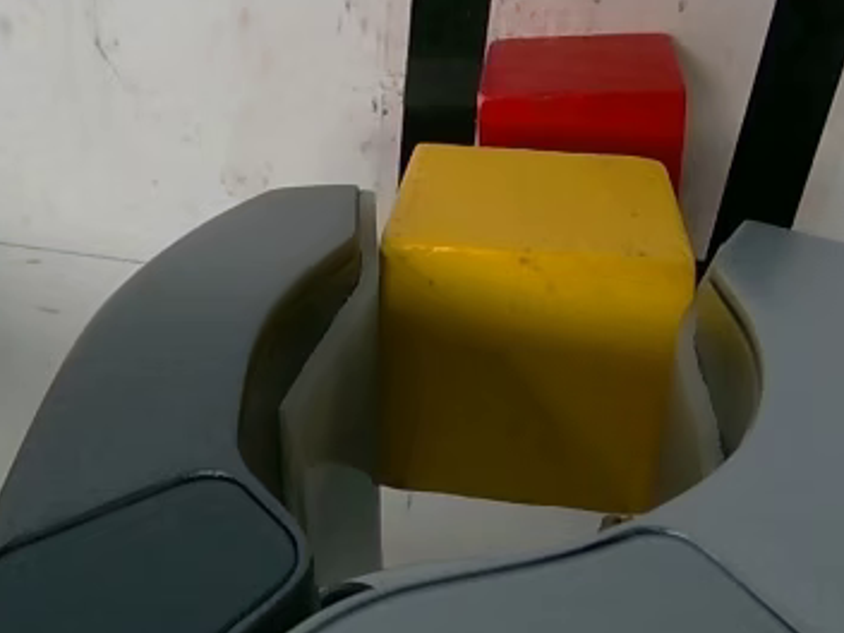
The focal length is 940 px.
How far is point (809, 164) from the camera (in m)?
0.216
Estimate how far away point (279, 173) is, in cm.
24.1
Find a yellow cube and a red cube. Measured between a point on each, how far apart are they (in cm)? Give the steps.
Yellow cube: at (535, 272), depth ≈ 11.0 cm
Red cube: at (588, 92), depth ≈ 18.0 cm
Difference across the image ≈ 4.5 cm
Depth difference = 18.0 − 11.0 = 7.0 cm
Distance = √(difference across the image² + depth difference²) = √(4.5² + 7.0²) = 8.3 cm
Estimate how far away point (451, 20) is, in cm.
21.3
